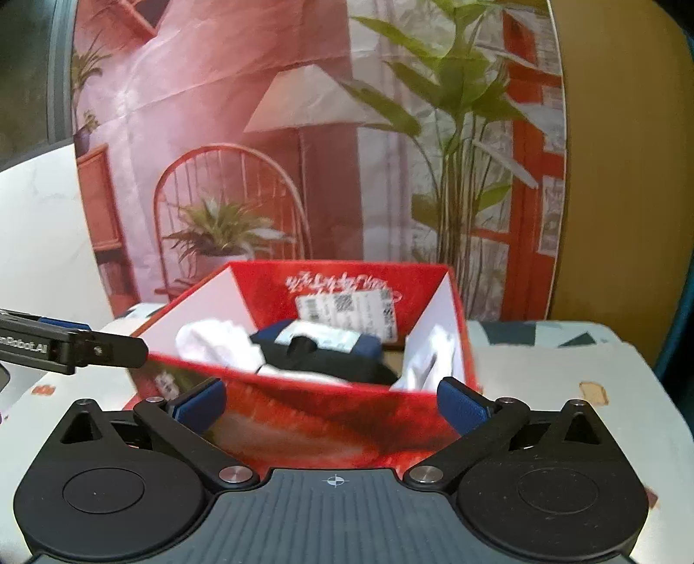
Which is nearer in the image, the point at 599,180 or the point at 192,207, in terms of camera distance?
the point at 599,180

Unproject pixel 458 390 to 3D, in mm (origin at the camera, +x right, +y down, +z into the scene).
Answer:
(46, 33, 111)

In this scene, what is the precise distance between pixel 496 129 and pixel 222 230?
2.021 ft

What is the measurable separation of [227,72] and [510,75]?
0.560m

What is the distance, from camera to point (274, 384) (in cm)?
22.0

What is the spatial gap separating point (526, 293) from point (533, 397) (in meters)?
0.318

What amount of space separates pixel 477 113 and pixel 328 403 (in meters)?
0.549

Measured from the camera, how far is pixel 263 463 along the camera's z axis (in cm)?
27.3

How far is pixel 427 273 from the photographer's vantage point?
15.53 inches

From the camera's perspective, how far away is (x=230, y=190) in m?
0.656

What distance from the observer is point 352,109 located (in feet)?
1.724

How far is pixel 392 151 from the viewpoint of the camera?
546 mm

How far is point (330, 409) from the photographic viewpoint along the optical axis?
218 mm

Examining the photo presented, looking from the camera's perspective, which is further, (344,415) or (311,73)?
(311,73)

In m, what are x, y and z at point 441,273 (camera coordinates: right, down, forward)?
(0.134, -0.036, 0.390)

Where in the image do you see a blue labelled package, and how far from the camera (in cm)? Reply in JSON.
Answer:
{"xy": [320, 338], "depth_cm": 40.1}

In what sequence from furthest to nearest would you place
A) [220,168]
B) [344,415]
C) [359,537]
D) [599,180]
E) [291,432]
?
[220,168] > [599,180] > [291,432] > [344,415] > [359,537]

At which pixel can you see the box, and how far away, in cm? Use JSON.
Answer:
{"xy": [304, 385], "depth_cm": 21.5}

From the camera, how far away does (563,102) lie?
0.401m
